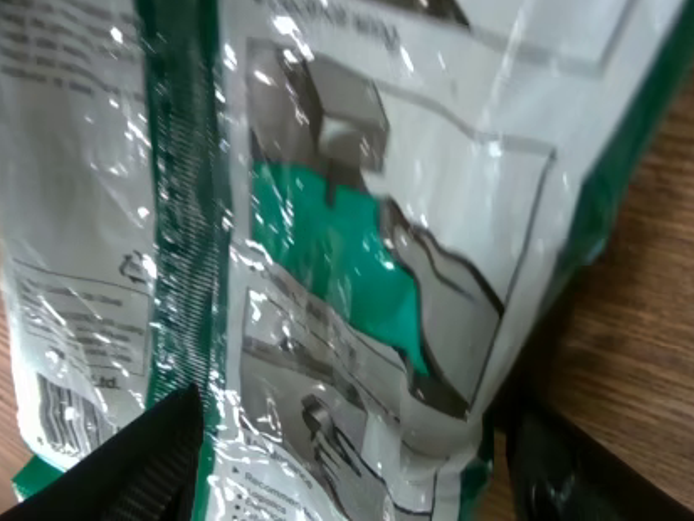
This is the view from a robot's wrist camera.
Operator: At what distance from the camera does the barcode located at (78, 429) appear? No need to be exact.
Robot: That's 145 mm.
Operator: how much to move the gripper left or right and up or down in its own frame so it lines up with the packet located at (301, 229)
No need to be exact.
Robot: The alignment correction needed for the packet located at (301, 229) in the gripper frame is 8 mm to the left and 32 mm up.
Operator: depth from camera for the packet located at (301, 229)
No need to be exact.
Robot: 90 mm, roughly.
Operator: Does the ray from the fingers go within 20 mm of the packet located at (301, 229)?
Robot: no
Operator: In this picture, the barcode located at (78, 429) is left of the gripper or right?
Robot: I'm going with left.
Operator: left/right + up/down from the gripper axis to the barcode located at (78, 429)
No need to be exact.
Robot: It's 74 mm to the left and 41 mm down.
